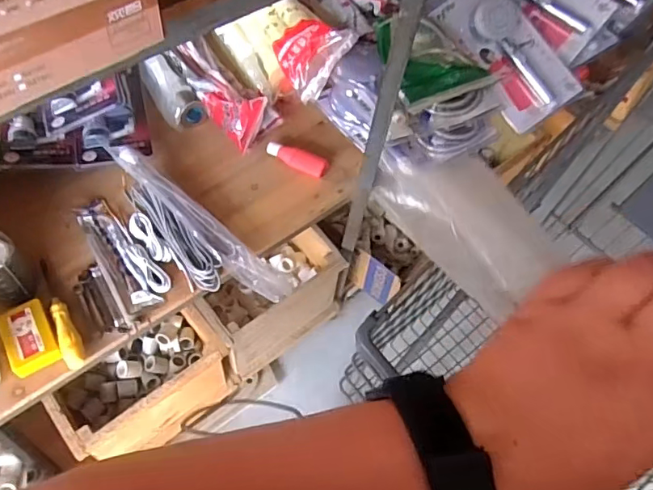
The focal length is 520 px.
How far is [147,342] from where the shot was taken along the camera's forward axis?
1062mm

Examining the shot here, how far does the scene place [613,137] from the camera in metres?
0.957

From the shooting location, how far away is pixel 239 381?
1194mm

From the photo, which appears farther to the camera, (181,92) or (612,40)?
(612,40)

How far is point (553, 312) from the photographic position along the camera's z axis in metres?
0.230

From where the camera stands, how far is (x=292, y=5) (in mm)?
1015

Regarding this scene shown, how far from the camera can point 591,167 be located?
0.990m

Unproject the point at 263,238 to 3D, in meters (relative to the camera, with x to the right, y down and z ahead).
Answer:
(-0.110, -0.012, 0.891)

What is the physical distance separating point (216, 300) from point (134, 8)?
799mm

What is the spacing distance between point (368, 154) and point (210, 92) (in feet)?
1.079

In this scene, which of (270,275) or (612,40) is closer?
(270,275)

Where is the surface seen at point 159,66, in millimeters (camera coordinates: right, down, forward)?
(-318, -338, 974)

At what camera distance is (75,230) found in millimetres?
857

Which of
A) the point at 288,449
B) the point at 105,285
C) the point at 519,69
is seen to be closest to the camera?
the point at 288,449

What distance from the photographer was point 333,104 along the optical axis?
1022 millimetres

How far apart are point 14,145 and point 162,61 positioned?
31.2 cm

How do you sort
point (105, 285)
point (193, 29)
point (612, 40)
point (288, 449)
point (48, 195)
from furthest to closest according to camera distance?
point (612, 40) → point (48, 195) → point (105, 285) → point (193, 29) → point (288, 449)

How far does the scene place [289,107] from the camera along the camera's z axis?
1028mm

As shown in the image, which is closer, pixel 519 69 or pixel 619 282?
pixel 619 282

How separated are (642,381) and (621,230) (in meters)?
0.847

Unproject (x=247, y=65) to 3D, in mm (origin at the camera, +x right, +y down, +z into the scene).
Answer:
(-160, -360, 1045)

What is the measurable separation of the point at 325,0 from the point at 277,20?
0.154m

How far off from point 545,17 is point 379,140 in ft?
1.826
